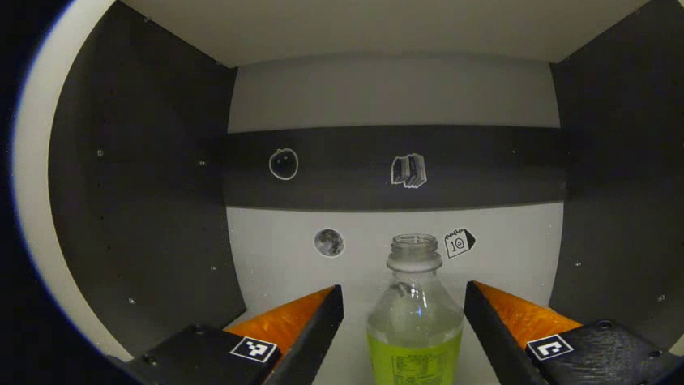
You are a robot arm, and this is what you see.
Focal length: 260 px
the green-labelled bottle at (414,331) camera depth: 123 mm
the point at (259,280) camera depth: 351 mm
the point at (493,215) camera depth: 281 mm
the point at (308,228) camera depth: 325 mm
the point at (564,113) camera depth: 233 mm
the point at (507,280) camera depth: 287 mm
